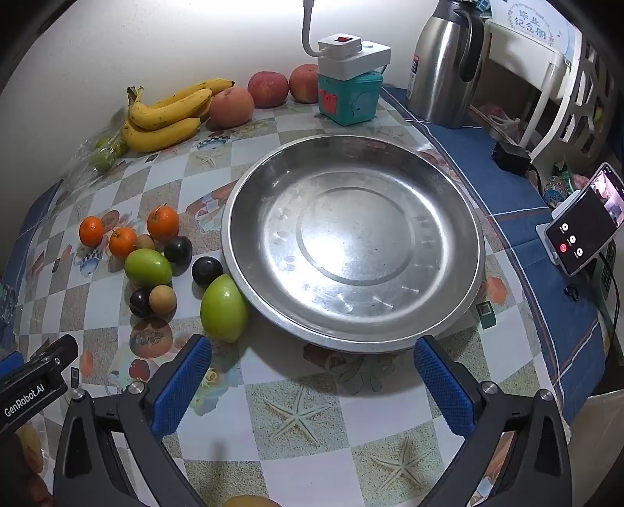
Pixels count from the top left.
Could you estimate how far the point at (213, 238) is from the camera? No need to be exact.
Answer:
22 centimeters.
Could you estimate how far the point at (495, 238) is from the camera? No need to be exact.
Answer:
22 centimeters.
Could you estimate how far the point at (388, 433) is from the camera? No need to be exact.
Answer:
14 centimeters.
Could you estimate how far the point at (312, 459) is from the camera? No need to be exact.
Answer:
13 centimeters.
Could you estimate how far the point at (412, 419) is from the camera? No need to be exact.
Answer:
14 centimeters.
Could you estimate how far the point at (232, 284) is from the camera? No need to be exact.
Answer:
16 centimeters.
